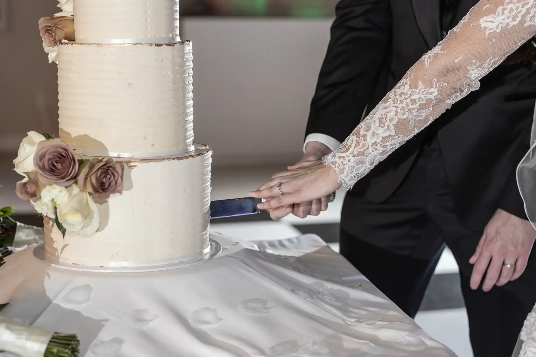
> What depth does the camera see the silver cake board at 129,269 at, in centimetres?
It's roughly 140.6 cm from the lens.
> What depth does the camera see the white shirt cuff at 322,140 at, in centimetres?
It's roughly 184.0 cm from the lens.
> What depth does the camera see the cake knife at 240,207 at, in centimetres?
It's roughly 159.0 cm from the lens.
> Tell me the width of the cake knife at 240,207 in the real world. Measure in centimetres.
About 2.8 cm across.
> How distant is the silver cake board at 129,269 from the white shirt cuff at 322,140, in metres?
About 0.582 m.
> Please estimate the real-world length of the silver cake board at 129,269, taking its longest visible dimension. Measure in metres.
Around 0.279 m long.
